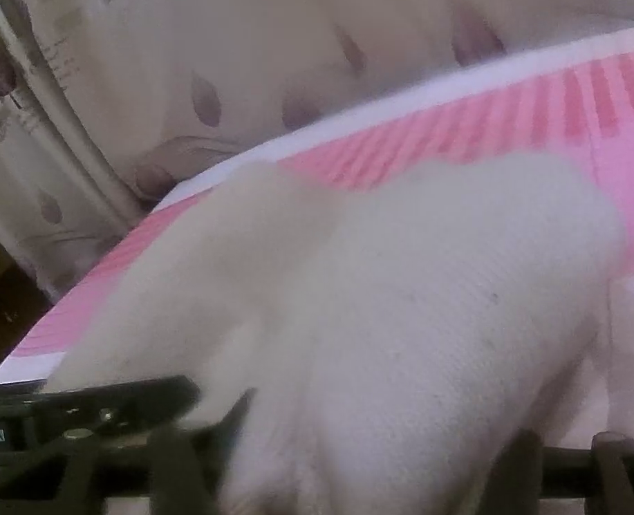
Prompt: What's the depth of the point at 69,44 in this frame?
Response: Approximately 63.4 cm.

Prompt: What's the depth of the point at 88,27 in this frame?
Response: Approximately 63.4 cm.

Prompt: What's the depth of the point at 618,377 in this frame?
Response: Approximately 14.9 cm.

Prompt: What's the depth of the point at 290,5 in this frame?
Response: Approximately 55.2 cm.

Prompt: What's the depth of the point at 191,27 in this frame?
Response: Approximately 61.8 cm.

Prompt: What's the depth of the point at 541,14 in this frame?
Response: Approximately 45.4 cm.

